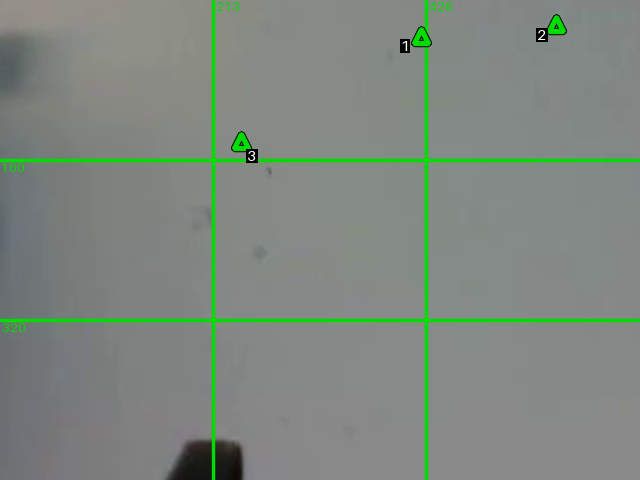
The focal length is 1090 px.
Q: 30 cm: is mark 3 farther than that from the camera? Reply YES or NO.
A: YES
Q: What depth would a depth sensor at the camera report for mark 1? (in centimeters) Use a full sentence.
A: In camera coordinates, mark 1 has a depth of 64.0 cm.
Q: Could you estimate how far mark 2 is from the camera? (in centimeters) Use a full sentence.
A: Mark 2 is at a depth of 64.1 cm.
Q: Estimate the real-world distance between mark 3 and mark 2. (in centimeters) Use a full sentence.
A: The actual distance between mark 3 and mark 2 is close to 20.0 cm.
